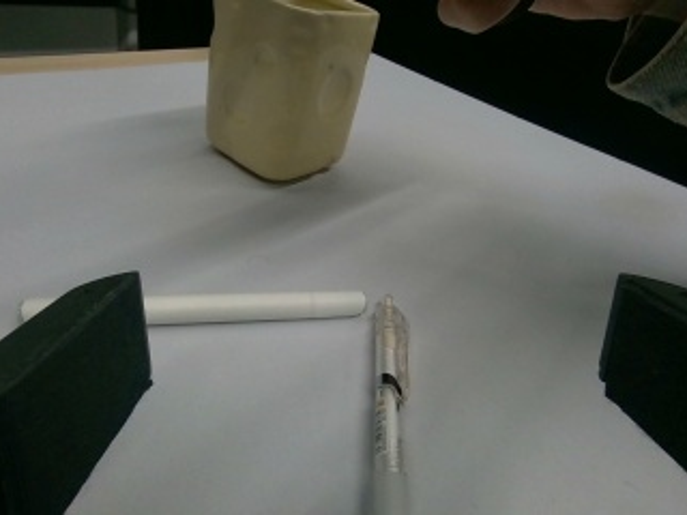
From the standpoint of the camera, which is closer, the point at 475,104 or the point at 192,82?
the point at 192,82

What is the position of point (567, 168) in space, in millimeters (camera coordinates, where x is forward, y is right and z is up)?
(481, 230, 91)

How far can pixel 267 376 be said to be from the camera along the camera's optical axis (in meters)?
0.19

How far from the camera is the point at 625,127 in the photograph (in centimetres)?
59.3

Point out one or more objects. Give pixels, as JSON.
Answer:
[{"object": "clear pen", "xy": [389, 387]}]

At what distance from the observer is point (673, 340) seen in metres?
0.07

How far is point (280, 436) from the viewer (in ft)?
0.57

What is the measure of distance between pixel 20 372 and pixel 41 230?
0.21 m

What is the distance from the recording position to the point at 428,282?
0.894 ft

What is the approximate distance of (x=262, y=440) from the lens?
17.1 cm

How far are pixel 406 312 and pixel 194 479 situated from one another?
0.13 metres

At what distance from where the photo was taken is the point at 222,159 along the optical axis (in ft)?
1.07

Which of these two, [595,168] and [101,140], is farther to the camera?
[595,168]

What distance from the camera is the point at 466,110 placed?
0.55 metres

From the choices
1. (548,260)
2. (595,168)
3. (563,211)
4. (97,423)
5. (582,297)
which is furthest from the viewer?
(595,168)

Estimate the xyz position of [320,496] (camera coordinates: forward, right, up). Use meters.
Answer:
(0.160, -0.008, -0.083)

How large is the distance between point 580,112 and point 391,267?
0.48m

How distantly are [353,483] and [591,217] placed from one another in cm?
32.9
